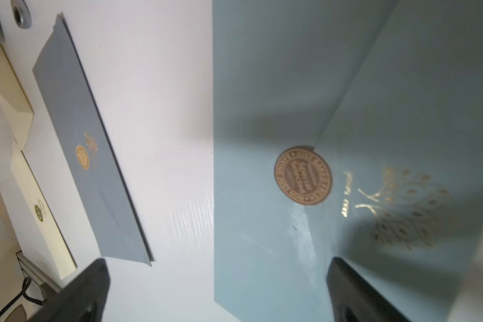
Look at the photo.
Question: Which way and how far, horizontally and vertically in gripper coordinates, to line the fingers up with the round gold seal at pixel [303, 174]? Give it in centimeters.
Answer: Right: 4.1 cm, up: 2.5 cm

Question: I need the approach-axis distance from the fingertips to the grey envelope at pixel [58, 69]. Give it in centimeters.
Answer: 17.5 cm

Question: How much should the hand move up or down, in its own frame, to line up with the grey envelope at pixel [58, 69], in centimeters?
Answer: Up: 4.4 cm

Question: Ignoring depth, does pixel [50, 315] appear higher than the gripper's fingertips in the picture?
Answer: No

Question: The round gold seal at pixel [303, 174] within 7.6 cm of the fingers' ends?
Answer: Yes

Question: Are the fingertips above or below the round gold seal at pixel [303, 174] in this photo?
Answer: Below

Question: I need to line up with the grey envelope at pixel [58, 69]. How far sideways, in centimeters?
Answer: Left: 16.0 cm

